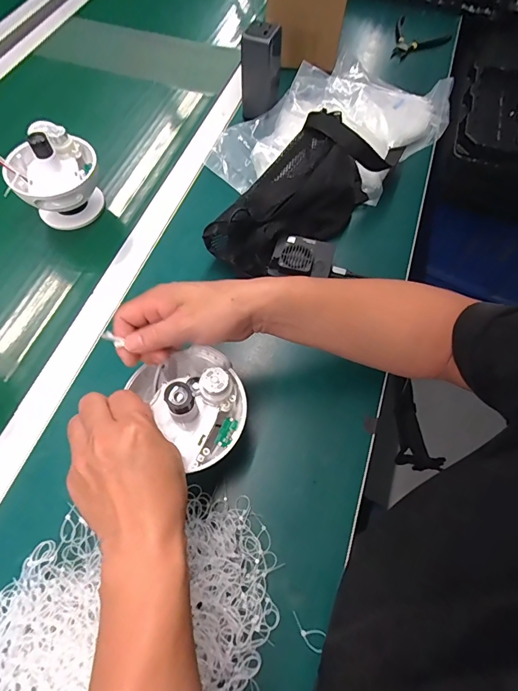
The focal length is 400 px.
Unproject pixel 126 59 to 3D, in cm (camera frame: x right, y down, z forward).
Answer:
(-23.8, -51.2, 71.0)

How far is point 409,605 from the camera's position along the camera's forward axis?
0.877 ft

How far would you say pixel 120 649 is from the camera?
0.822ft

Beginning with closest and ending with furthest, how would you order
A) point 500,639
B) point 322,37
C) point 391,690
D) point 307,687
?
1. point 500,639
2. point 391,690
3. point 307,687
4. point 322,37

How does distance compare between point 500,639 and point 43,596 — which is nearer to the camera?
point 500,639

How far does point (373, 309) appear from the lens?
36.5 centimetres

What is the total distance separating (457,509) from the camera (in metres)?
0.273

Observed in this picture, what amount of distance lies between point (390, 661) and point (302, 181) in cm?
48.8

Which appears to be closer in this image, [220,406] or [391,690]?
[391,690]

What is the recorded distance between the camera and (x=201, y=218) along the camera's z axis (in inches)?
23.01

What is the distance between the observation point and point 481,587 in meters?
0.225

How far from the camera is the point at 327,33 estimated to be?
25.54 inches

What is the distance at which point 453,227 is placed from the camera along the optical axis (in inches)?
35.09

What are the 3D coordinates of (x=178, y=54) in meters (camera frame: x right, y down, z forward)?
(-0.146, -0.524, 0.714)

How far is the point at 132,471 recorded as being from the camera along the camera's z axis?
0.928ft

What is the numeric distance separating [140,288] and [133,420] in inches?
11.47

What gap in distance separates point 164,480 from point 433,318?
0.271 metres

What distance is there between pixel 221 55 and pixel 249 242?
1.431 ft

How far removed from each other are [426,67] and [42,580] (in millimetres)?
958

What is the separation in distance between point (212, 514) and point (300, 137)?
48.3cm

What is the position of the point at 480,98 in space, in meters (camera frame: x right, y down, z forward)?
(0.407, -0.454, 0.729)

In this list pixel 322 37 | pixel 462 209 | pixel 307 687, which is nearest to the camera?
pixel 307 687

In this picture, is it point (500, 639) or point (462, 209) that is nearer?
point (500, 639)
